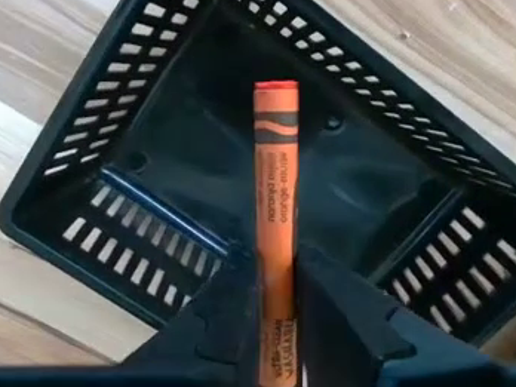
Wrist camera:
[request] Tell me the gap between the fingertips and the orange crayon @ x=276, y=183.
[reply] Roughly 2.5 centimetres.
